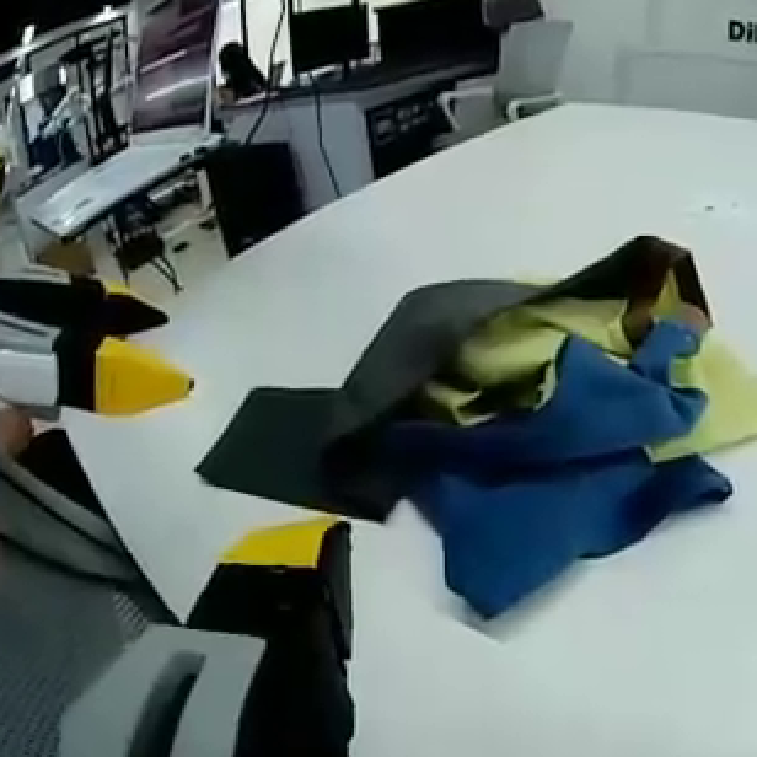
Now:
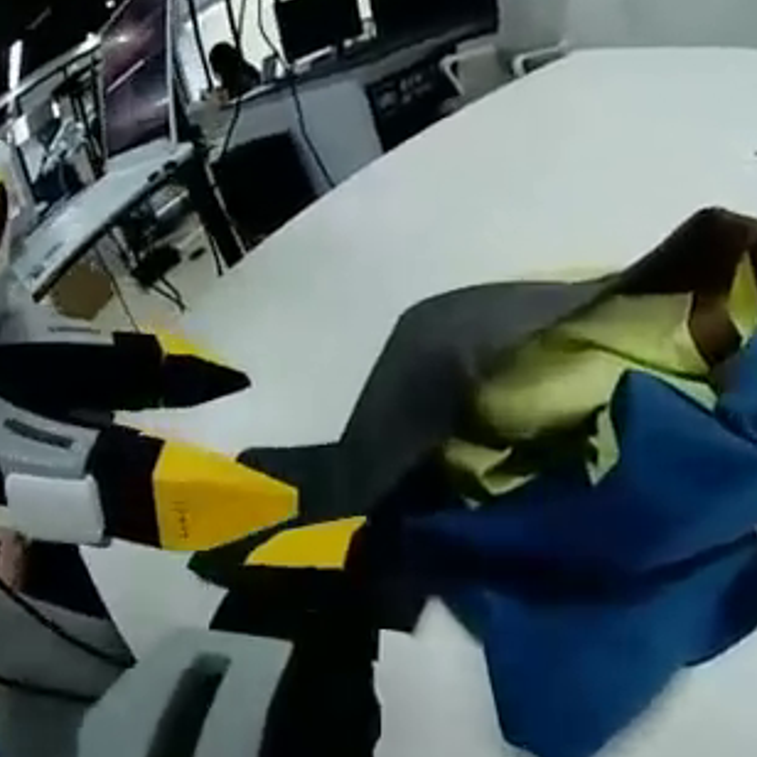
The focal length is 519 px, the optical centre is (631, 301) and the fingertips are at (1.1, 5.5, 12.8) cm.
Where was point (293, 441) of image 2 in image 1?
[298, 384]
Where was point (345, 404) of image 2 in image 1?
[349, 360]
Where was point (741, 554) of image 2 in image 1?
[636, 473]
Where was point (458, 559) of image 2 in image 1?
[430, 457]
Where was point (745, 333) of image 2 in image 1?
[657, 319]
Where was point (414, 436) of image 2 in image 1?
[403, 380]
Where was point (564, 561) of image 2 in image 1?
[508, 453]
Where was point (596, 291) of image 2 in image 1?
[554, 286]
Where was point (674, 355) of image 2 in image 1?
[607, 337]
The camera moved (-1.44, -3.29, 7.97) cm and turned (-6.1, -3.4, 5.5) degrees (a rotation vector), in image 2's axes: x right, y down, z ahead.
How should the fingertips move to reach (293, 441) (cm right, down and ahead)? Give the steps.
Same point in image 1: (298, 384)
Lens distortion: noticeable, but triangulation still works here
Corrected for the turn = (298, 384) rotated by (6.1, 3.4, -5.5) degrees = (350, 355)
Shift in y = 355 - 441 = -86 px
Pixels from centre = 355 - 301 = 54 px
Depth = (focal length * move down - pixels from centre * move ahead) / shift = (519 * (-3.29) - 54 * 7.97) / (-86) = (-1707.51 - 430.38) / (-86) = -2137.89 / (-86) = 24.9 cm
Right of the camera: about -19.8 cm
Down from the camera: about 8.2 cm
Offset = (right, down, depth) - fingertips = (-19.8, 8.2, 24.9) - (1.1, 5.5, 12.8) = (-20.9, 2.7, 12.1) cm
Would the fingertips close on that exact spot? no
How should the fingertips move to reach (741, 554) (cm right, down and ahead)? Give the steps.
Same point in image 1: (636, 473)
Lens distortion: too large to triangulate
Depth: about 16.2 cm
Right of the camera: about 3.8 cm
Down from the camera: about 8.8 cm
Offset = (right, down, depth) - fingertips = (3.8, 8.8, 16.2) - (1.1, 5.5, 12.8) = (2.7, 3.3, 3.4) cm
Would the fingertips close on that exact spot? no
